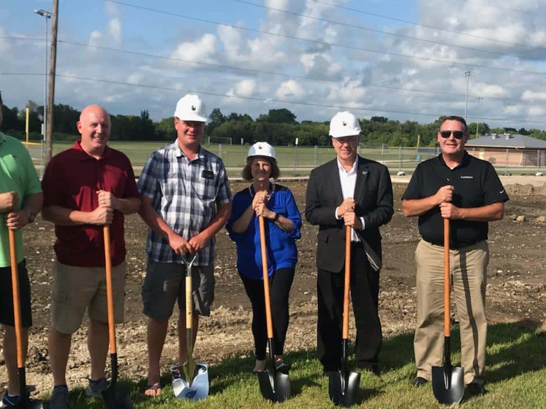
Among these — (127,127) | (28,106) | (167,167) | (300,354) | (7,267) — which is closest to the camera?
(7,267)

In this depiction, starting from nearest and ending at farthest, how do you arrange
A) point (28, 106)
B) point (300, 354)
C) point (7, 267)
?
point (7, 267) → point (300, 354) → point (28, 106)

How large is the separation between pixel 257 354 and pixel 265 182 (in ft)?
5.13

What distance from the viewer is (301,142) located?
61885mm

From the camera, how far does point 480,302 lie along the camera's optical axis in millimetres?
5578

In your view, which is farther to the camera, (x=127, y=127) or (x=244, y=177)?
(x=127, y=127)

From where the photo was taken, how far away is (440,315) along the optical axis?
576 cm

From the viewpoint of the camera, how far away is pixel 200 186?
5176 millimetres

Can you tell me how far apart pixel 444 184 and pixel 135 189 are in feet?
8.22

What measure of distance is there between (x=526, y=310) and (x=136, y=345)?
529cm

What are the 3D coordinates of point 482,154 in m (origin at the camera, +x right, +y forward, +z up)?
(19.96, 64.37, 4.79)

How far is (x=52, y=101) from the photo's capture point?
98.1ft

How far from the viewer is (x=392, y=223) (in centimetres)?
1806

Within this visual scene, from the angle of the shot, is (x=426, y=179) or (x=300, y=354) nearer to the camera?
(x=426, y=179)

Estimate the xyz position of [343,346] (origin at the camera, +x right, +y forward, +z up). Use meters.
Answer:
(0.56, 5.34, -1.13)

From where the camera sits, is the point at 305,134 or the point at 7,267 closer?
the point at 7,267

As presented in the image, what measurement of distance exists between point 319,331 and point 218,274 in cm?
529

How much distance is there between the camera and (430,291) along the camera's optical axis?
5.70 meters

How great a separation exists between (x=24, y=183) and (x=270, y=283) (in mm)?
2184

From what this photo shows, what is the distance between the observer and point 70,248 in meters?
4.74

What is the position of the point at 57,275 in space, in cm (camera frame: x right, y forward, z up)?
(-158, 482, -52)

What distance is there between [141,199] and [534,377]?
149 inches

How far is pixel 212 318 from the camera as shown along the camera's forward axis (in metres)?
8.37
